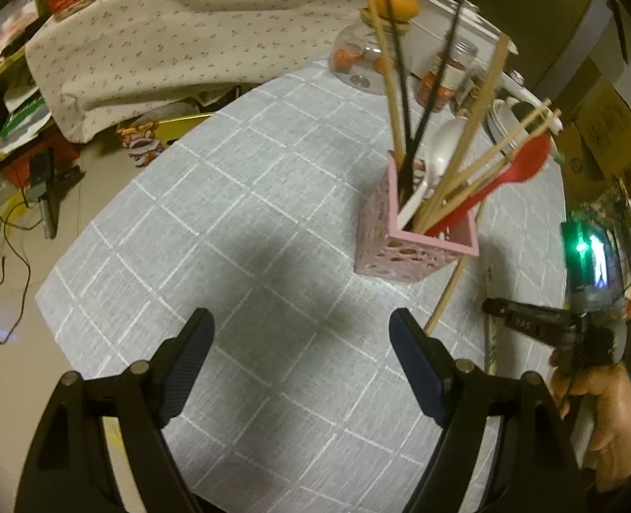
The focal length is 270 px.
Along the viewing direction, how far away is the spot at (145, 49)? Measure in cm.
31.7 cm
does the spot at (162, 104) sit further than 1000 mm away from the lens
No
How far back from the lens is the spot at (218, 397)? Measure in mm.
197 mm
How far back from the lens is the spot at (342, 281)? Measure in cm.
25.4 cm
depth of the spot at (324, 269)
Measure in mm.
254 mm
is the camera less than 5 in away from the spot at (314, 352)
No
